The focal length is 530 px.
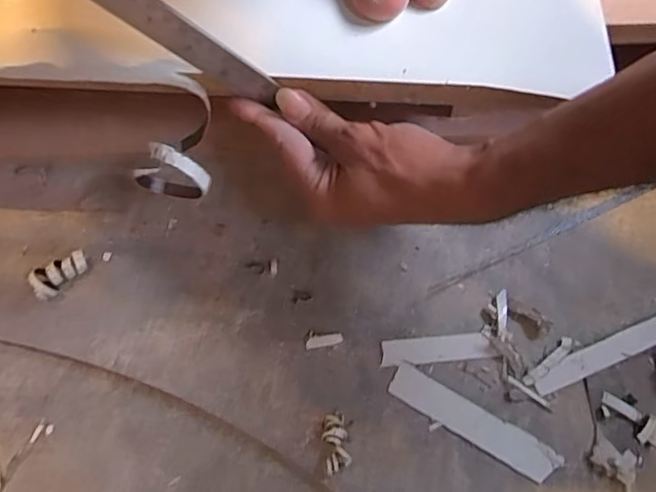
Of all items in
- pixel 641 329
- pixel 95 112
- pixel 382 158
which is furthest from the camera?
pixel 95 112

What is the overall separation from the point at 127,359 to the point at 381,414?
194mm

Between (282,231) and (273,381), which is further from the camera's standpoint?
(282,231)

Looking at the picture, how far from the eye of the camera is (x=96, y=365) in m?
0.407

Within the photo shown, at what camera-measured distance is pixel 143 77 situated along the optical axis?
34.1 centimetres

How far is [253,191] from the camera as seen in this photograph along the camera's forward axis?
45.9cm

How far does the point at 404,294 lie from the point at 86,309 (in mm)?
250

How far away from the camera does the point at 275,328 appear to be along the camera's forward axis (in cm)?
41.1

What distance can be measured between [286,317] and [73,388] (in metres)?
0.163

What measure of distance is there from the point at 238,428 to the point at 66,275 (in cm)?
18.2

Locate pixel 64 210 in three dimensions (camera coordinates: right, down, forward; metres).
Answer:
(-0.223, -0.030, 0.463)

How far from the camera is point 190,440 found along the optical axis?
380 mm

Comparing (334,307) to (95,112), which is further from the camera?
(95,112)

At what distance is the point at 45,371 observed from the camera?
1.333 ft

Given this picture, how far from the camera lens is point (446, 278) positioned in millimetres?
421

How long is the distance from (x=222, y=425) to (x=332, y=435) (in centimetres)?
8.0

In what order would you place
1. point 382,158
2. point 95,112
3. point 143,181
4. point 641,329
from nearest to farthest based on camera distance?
point 382,158, point 143,181, point 641,329, point 95,112

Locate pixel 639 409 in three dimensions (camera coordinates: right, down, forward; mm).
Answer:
(223, 117, 367)

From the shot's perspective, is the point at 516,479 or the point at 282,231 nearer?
the point at 516,479

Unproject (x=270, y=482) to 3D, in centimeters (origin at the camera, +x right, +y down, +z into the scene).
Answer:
(-3.9, 16.2, 36.6)

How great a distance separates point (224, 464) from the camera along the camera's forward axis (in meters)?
0.372

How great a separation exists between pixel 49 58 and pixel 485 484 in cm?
40.1

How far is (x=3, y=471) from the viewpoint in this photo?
0.378 m
